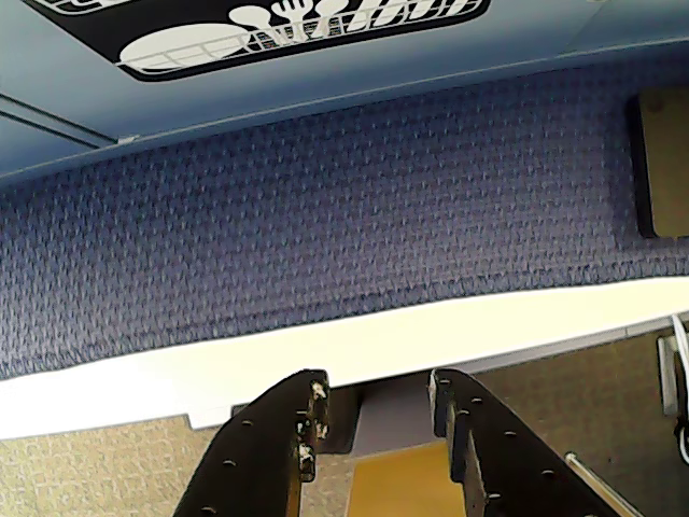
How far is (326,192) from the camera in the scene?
10.68 inches

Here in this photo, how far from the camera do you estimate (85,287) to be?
0.278 m

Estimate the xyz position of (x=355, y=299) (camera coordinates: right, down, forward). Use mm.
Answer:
(-5, 17, 276)

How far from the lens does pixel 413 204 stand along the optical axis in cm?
27.1

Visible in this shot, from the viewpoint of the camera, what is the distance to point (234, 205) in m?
0.273

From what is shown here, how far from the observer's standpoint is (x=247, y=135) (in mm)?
270

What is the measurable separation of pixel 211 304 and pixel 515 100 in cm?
14.2

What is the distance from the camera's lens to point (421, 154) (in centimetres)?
26.9

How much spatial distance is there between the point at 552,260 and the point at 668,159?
5.7 centimetres

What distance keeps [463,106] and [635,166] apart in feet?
0.232

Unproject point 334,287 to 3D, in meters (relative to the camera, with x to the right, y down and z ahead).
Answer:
(-0.014, 0.012, 0.275)

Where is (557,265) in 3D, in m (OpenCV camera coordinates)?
(0.073, 0.004, 0.274)

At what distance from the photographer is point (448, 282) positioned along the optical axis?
275mm

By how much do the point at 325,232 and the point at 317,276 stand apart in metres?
0.018

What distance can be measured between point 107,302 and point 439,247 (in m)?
0.134

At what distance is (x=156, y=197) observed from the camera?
0.896ft

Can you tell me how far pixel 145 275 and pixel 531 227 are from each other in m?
0.152

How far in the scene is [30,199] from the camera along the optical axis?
274mm
